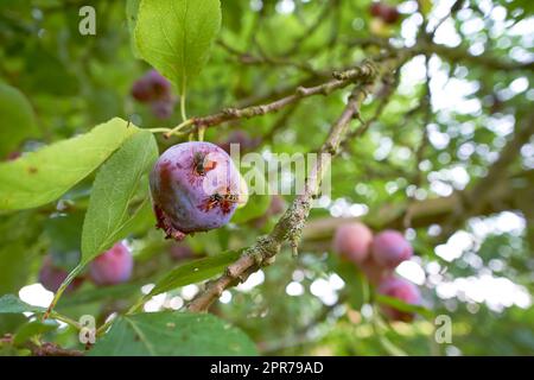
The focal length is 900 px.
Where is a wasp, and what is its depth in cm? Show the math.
Location: (221, 201)
Opposite edges: (202, 206), (240, 197)
Size in pixels = √((240 − 202)² + (206 − 197)²) = 39 px
Physical size ≈ 1.6 cm
Depth = focal length × physical size / size in pixels = 900 × 1.6 / 39 = 36.9 cm
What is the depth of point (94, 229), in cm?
37.7
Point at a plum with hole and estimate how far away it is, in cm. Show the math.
Location: (194, 189)
Opposite edges: (167, 236), (217, 146)
Size in pixels = √((217 − 167)² + (236 − 146)²) = 103 px
Physical size ≈ 4.3 cm
Depth = focal length × physical size / size in pixels = 900 × 4.3 / 103 = 37.6 cm
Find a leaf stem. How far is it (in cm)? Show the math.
Location: (62, 290)
Opposite edges: (43, 320), (80, 264)
Size in pixels = √((80 − 43)² + (320 − 264)²) = 67 px
Physical size ≈ 2.8 cm
Depth = focal length × physical size / size in pixels = 900 × 2.8 / 67 = 37.6 cm
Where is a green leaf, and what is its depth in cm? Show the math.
Location: (172, 336)
Opposite edges: (97, 341), (249, 339)
Size in pixels = √((249 − 97)² + (341 − 339)²) = 152 px
Physical size ≈ 5.6 cm
Depth = focal length × physical size / size in pixels = 900 × 5.6 / 152 = 33.2 cm
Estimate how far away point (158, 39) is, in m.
0.402
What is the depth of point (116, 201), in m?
0.374
